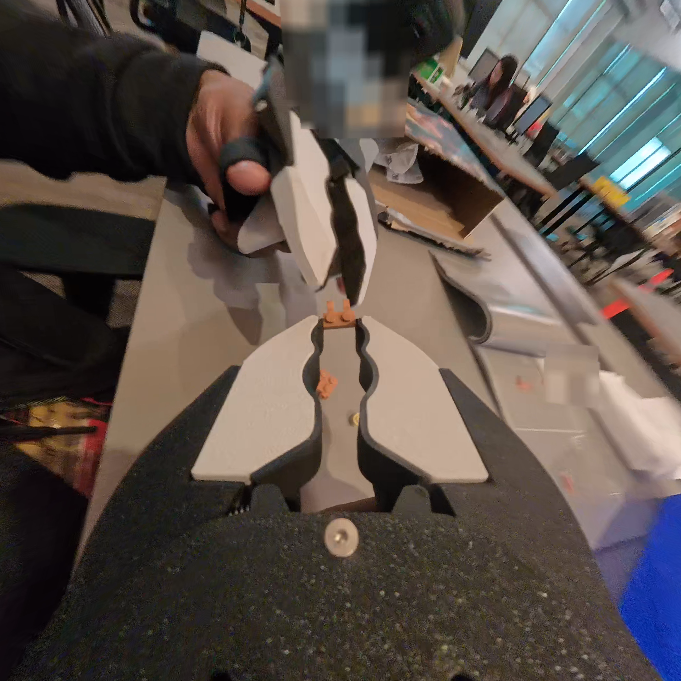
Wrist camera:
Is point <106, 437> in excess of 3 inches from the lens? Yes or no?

yes

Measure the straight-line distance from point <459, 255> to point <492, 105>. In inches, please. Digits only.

133.3

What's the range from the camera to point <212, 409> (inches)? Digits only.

3.1

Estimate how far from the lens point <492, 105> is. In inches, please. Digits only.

107.7

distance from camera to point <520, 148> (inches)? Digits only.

179.5

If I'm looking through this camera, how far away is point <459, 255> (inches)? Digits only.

17.1

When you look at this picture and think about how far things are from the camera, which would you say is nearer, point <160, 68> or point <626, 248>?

point <160, 68>

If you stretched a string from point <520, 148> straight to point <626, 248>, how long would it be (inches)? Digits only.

92.0

